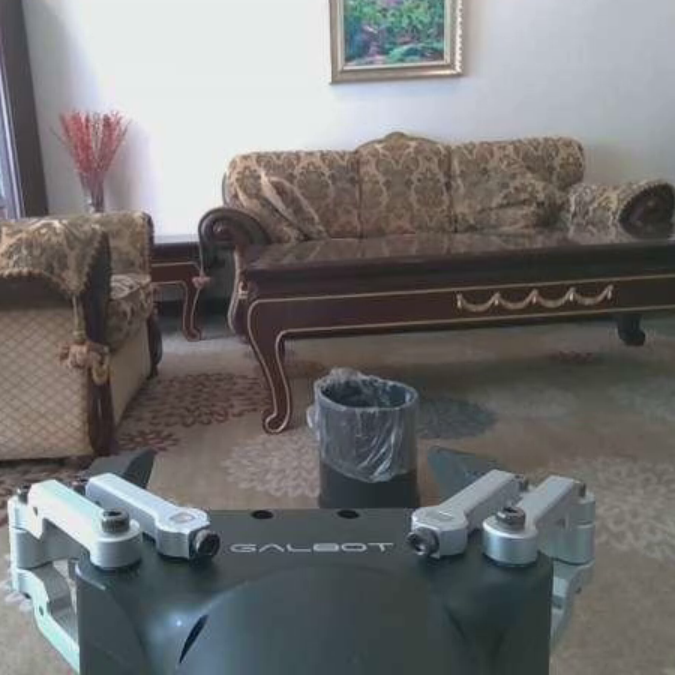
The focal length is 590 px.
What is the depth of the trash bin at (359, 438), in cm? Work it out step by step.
Real size ≈ 19.9 cm
Edges: (319, 439), (416, 437)
Size in pixels = √((416 - 319)² + (439 - 437)²) = 97 px
Distance from the camera = focal length × real size / size in pixels = 590 × 19.9 / 97 = 121.0 cm
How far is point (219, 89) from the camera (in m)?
3.496
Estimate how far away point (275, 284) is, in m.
1.670
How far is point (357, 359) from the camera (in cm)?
245.5
